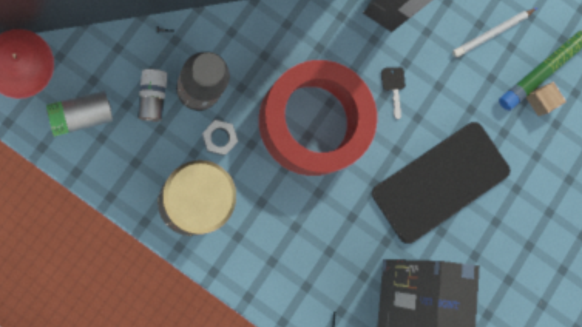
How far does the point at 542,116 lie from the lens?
1010mm

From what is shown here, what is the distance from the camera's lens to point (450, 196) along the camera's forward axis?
97.3cm

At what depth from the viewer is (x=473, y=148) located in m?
0.983

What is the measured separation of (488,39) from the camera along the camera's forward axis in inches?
39.46

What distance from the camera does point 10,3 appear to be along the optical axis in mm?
792

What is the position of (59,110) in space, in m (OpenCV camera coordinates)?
(-0.230, -0.052, 0.880)

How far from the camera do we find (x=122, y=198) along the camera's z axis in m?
0.916

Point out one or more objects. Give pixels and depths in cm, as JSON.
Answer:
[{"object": "bottle", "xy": [203, 80], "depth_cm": 83.3}, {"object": "block", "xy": [545, 99], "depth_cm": 98.6}, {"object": "phone", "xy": [440, 182], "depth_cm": 97.2}, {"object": "battery", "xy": [152, 96], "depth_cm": 90.5}]

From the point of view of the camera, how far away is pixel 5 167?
5.658 feet

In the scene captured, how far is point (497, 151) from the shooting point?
98.8 centimetres
